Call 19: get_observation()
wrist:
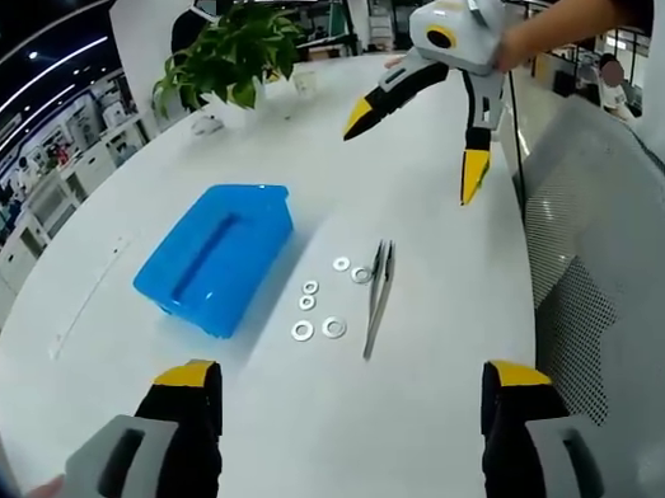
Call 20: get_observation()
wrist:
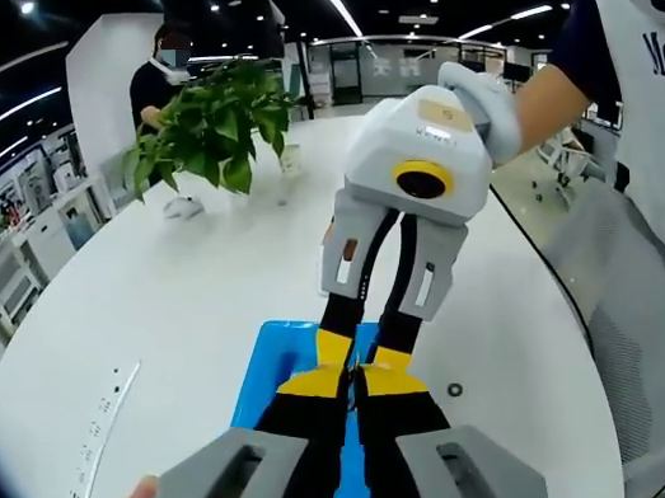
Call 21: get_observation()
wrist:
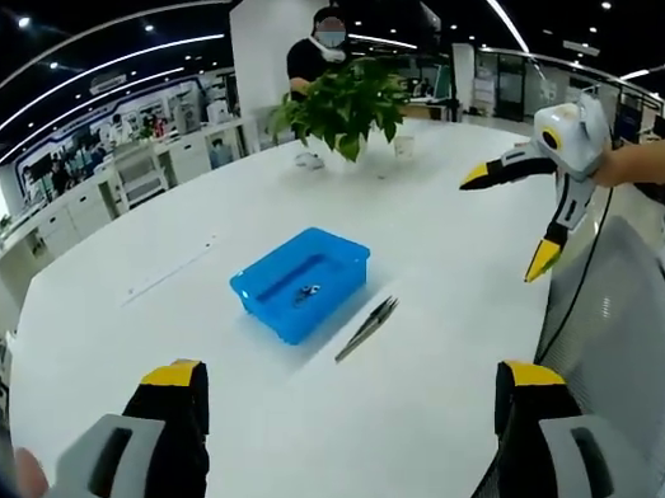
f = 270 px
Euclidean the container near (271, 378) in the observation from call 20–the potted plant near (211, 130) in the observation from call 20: 15.5 in
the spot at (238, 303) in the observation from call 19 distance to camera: 9.1 in
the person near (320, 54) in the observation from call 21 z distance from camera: 49.4 in
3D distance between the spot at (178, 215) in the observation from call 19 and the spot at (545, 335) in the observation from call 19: 20.5 in
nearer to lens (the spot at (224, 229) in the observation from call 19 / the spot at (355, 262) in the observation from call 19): the spot at (355, 262) in the observation from call 19
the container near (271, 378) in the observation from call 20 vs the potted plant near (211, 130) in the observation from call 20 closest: the container
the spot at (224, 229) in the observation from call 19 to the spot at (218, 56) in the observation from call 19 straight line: 15.4 in
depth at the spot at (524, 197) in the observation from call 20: 79.5 in
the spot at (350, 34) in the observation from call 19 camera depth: 52.6 in
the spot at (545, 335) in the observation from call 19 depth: 7.5 in
